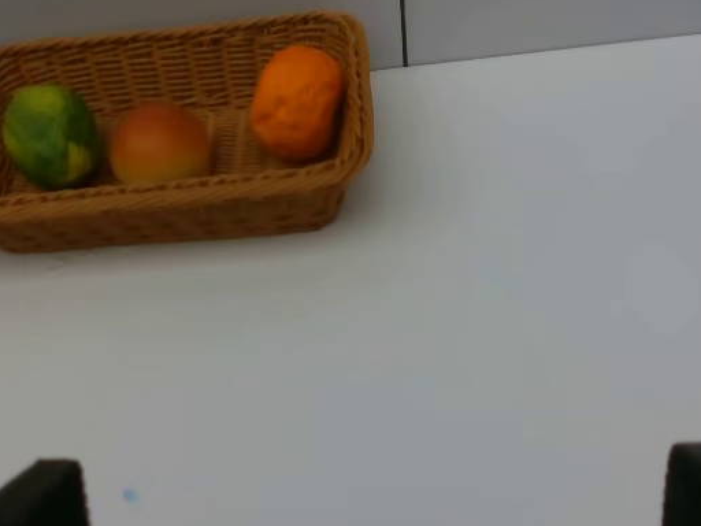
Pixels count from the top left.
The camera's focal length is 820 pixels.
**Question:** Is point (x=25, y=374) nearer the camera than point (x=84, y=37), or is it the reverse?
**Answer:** Point (x=25, y=374).

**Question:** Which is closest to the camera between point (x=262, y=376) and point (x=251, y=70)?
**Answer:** Point (x=262, y=376).

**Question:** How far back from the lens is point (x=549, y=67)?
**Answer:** 661 mm.

